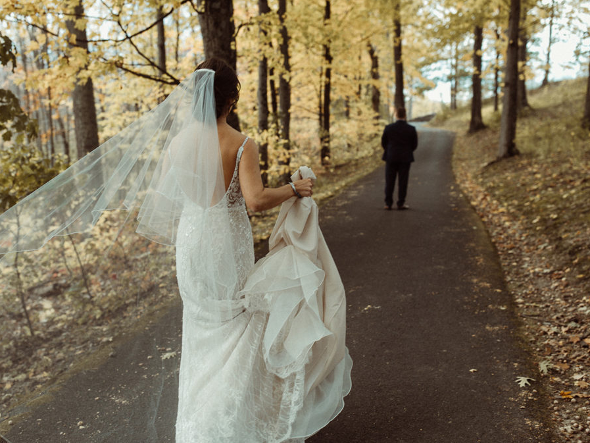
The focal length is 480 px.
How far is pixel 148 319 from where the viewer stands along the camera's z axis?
3.20m

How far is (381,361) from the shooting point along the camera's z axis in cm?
449

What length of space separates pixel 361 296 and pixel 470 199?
277 inches

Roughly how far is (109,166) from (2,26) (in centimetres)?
569

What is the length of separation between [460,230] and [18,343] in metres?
7.67

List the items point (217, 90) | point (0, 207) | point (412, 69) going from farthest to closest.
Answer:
1. point (412, 69)
2. point (0, 207)
3. point (217, 90)

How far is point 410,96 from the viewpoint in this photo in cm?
3209

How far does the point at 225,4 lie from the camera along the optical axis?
6.62 m

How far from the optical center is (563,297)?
18.8 ft

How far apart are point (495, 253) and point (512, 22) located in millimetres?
9136

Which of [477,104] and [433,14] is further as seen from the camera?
[477,104]

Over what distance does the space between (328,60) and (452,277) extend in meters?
12.9

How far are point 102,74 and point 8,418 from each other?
638 centimetres

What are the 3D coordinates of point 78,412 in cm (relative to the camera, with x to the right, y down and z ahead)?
(-173, 152, 380)

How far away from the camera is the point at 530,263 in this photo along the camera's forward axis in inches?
276

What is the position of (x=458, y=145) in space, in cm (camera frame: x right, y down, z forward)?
(805, -372, 2394)

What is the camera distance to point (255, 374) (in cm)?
299

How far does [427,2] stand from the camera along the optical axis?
56.1ft

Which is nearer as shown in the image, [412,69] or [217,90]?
[217,90]

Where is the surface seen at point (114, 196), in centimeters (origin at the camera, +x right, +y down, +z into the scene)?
(-115, -16, 305)

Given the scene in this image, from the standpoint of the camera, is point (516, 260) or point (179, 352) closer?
point (179, 352)

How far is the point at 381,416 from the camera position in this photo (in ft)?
12.0

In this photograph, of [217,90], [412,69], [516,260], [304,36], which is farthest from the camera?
[412,69]
